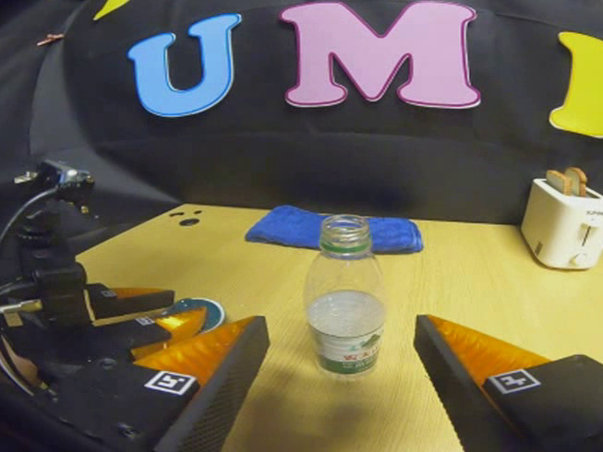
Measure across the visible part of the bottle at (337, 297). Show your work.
Physical size ~ 5.9 cm
Opposite edges: (305, 302), (383, 292)
Apparent size = sqrt((383 - 305)**2 + (302 - 292)**2) = 79 px
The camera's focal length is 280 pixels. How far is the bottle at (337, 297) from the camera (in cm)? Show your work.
Depth = focal length * physical size / apparent size = 280 * 5.9 / 79 = 20.9 cm
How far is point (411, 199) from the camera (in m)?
0.61
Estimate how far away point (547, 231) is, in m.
0.41
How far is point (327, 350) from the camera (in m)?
0.22
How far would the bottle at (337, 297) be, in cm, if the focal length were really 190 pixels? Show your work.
Depth = focal length * physical size / apparent size = 190 * 5.9 / 79 = 14.2 cm
